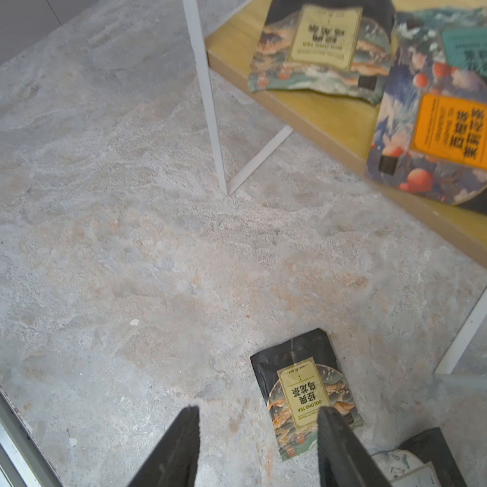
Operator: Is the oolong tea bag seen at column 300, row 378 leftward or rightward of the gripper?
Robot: right
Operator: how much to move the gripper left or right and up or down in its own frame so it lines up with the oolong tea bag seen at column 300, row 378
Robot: Right: 40 millimetres; down: 123 millimetres
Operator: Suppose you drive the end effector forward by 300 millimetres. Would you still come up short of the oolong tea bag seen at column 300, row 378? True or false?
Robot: False
